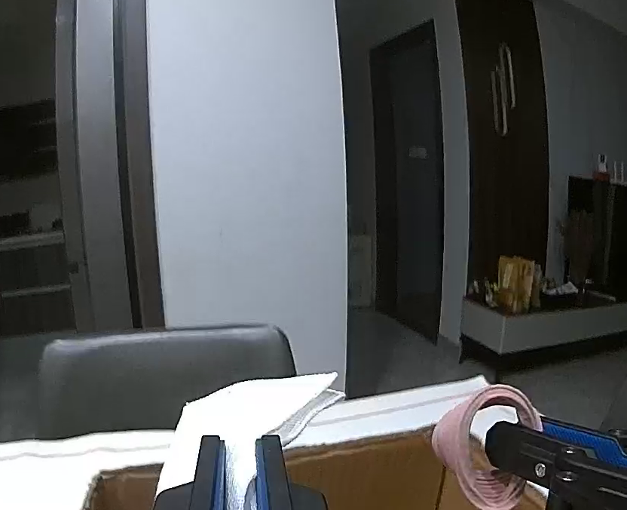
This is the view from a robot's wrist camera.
is the spot at pixel x=347, y=73 nearer to camera compared to the spot at pixel x=213, y=336
Write 1 for yes and 0 for no. 0
Could you figure out which of the spot at pixel x=70, y=221 and the spot at pixel x=465, y=250 is farther away? spot at pixel x=465, y=250
Say the depth of the spot at pixel x=43, y=87. Give it in m. Round it. Digits only. 2.8
